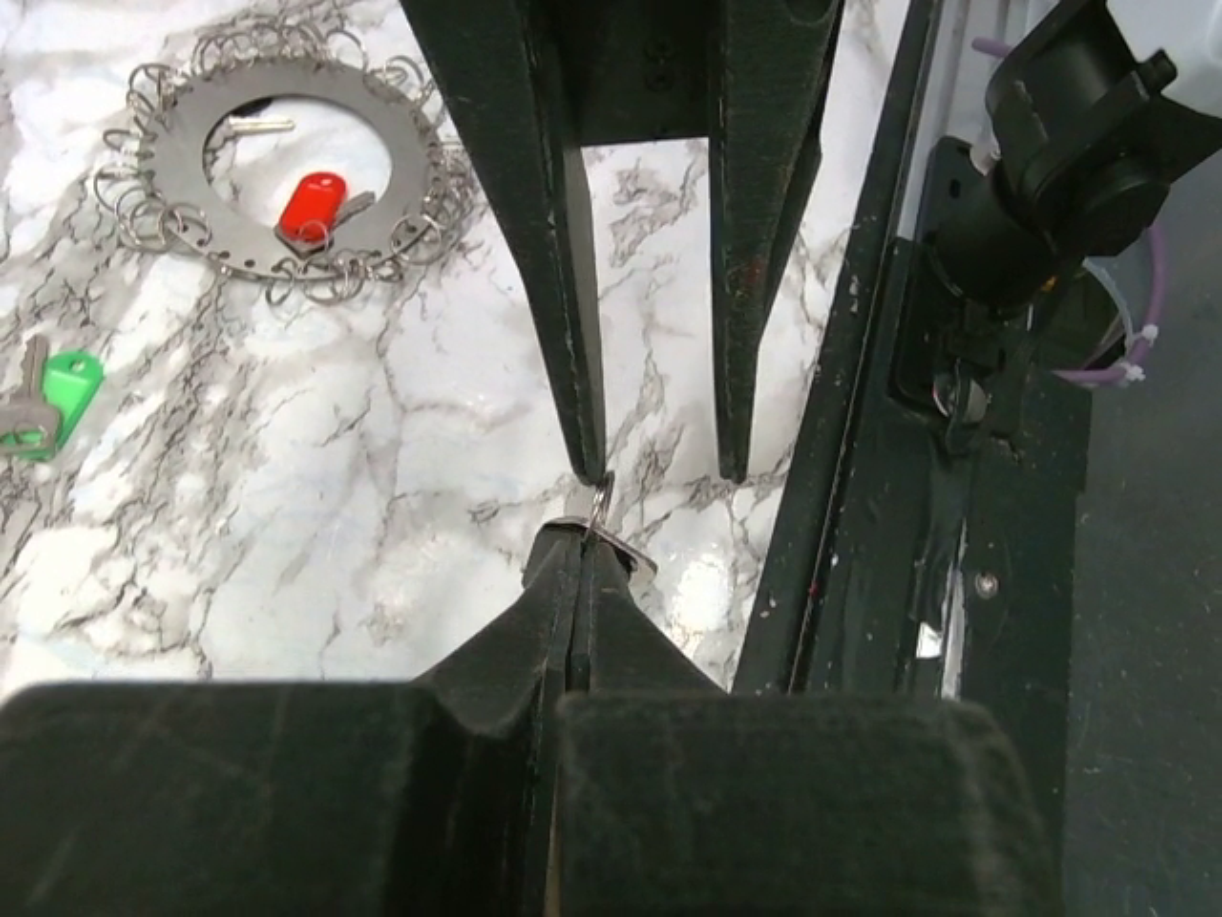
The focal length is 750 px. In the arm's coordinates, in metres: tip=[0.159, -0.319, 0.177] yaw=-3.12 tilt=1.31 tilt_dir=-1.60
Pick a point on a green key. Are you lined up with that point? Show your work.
Green key: pixel (69, 388)
Spot straight below the gripper: (522, 684)
Gap right in the picture ≈ -0.191 m
Gap up in the picture ≈ 0.108 m
Picture right, in the arm's axes = (cos(yaw), sin(yaw)) = (cos(-3.12), sin(-3.12)) = (-1.000, -0.022)
Picture up, in the arm's axes = (-sin(yaw), cos(yaw)) = (0.022, -1.000)
Move = gap right * picture right + gap up * picture up = -0.191 * (-1.000, -0.022) + 0.108 * (0.022, -1.000) = (0.193, -0.104) m
Target = tip + move = (0.159, -0.319) + (0.193, -0.104) = (0.352, -0.423) m
Distance to move = sqrt(0.193^2 + (-0.104)^2) = 0.219 m
Lined up (within 0.02 m)? 0.219 >= 0.02, so no
